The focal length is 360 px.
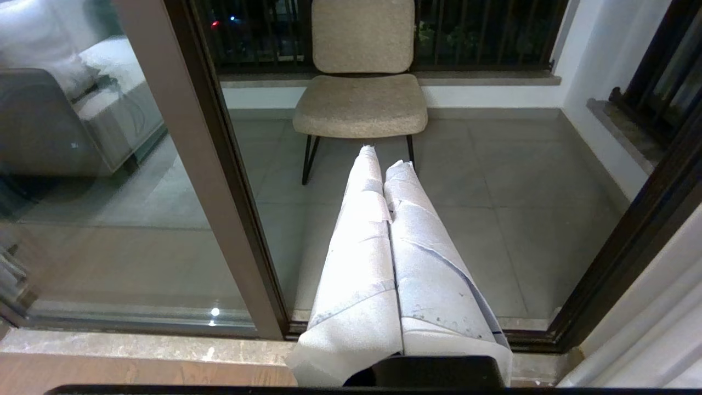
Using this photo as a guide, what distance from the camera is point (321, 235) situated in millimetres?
1586

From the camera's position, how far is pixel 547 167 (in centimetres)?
177.8

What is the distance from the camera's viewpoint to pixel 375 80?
1.810 meters

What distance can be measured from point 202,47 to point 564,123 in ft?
6.750

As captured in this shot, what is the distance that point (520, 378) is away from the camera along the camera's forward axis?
106.6cm

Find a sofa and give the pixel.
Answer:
(50, 120)

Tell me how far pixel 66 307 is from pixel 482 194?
1734 millimetres

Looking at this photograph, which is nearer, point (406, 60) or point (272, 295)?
point (272, 295)

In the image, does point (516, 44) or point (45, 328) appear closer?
point (45, 328)

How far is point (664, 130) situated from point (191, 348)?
2.033 m

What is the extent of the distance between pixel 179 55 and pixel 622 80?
196.2 cm

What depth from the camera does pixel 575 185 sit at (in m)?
1.683

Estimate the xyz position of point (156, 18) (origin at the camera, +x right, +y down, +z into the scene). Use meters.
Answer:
(-0.279, -0.267, 0.489)

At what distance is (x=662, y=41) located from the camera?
4.770 ft

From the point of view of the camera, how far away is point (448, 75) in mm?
2031

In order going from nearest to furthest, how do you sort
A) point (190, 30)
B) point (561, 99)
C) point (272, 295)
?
point (190, 30) → point (272, 295) → point (561, 99)

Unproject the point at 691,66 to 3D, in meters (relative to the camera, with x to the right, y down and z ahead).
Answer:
(1.339, -0.564, 1.386)

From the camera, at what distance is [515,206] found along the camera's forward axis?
5.321ft
